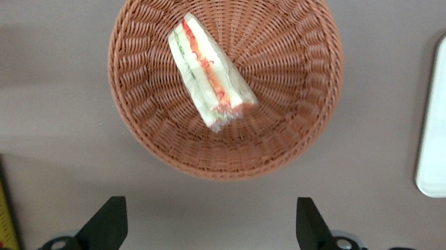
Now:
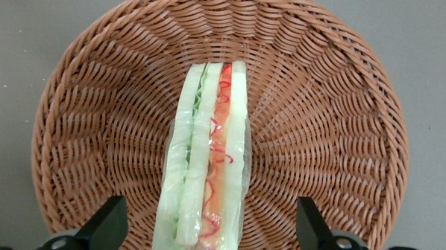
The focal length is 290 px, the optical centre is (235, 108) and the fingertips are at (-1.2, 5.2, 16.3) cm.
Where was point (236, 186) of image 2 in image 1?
[221, 70]
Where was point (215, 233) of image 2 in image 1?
[224, 94]
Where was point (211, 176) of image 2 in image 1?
[208, 75]
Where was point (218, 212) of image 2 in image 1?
[219, 85]
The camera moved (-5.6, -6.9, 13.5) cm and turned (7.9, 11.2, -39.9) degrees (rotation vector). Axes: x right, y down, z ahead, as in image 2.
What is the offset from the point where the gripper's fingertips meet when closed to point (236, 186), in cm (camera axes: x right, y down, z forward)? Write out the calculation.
In image 1: (221, 70)
Lens distortion: small
With the camera's turn undone = (221, 70) rotated by (-7.9, -11.2, 39.9) degrees = (183, 88)
Shift in y = 88 - 186 = -98 px
Pixels from centre = 88 - 108 = -20 px
Depth = (focal length * move down - pixels from centre * move ahead) / shift = (290 * (-6.9) - (-20) * 13.5) / (-98) = (-2001 - (-270)) / (-98) = -1731 / (-98) = 17.7 cm
Right of the camera = (x - centre x) * depth / focal length = (236 - 235) * 17.7 / 290 = 0.1 cm
Down from the camera = (y - centre y) * depth / focal length = (186 - 108) * 17.7 / 290 = 4.8 cm
Offset = (right, down, depth) - fingertips = (0.1, 4.8, 17.7) - (-1.2, 5.2, 16.3) = (1.3, -0.4, 1.4) cm
Would the fingertips close on that exact spot? maybe
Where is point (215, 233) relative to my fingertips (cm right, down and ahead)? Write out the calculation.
In image 1: (224, 94)
Lens distortion: small
With the camera's turn undone = (224, 94) rotated by (-7.9, -11.2, 39.9) degrees = (169, 108)
Shift in y = 108 - 233 = -125 px
Pixels from centre = 108 - 108 = 0 px
Depth = (focal length * move down - pixels from centre * move ahead) / shift = (290 * (-6.9) - 0 * 13.5) / (-125) = (-2001 - 0) / (-125) = -2001 / (-125) = 16.0 cm
Right of the camera = (x - centre x) * depth / focal length = (215 - 235) * 16.0 / 290 = -1.1 cm
Down from the camera = (y - centre y) * depth / focal length = (233 - 108) * 16.0 / 290 = 6.9 cm
Offset = (right, down, depth) - fingertips = (-1.1, 6.9, 16.0) - (-1.2, 5.2, 16.3) = (0.1, 1.7, -0.3) cm
Would the fingertips close on that exact spot? maybe
